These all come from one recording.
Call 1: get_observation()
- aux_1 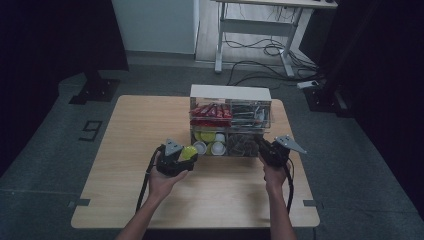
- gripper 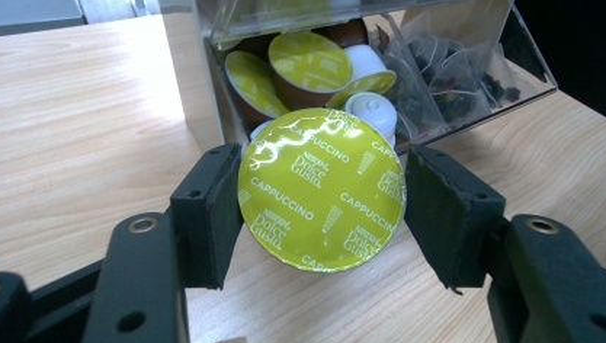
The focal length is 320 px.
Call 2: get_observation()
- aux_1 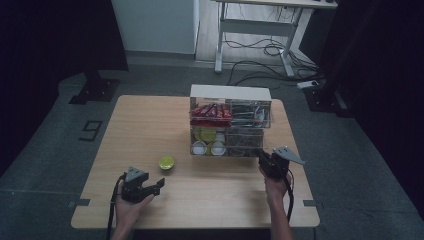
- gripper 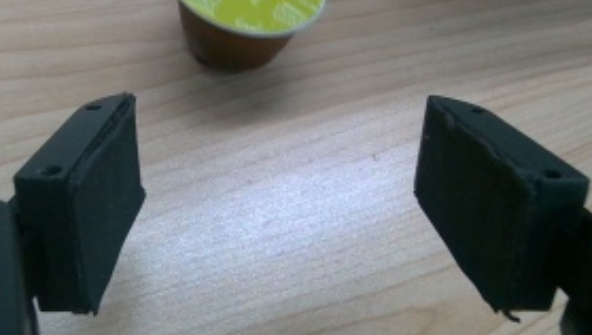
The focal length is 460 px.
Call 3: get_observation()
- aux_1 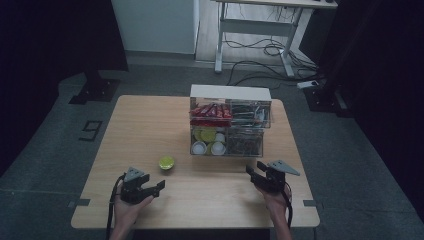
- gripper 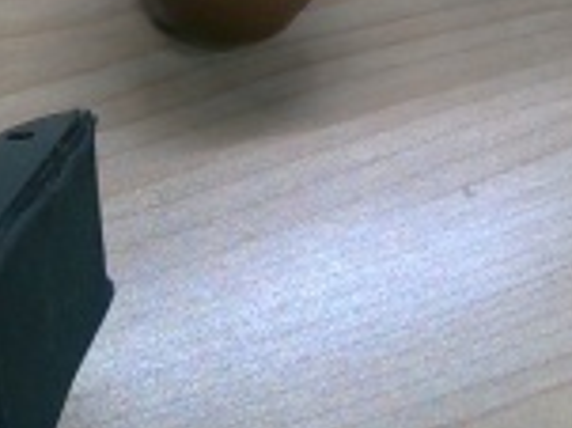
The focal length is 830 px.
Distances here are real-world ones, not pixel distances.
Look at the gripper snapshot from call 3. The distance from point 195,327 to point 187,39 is 65 mm.
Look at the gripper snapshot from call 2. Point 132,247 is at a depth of 129 mm.
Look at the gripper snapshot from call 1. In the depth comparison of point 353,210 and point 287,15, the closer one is point 353,210.
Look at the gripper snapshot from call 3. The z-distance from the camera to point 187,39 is 176 mm.
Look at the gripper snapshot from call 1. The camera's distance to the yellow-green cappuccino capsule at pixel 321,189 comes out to 87 mm.
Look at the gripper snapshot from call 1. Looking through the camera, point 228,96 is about 160 mm away.
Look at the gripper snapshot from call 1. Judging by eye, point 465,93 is 233 mm from the camera.
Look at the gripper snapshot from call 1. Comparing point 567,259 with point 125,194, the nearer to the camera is point 567,259.
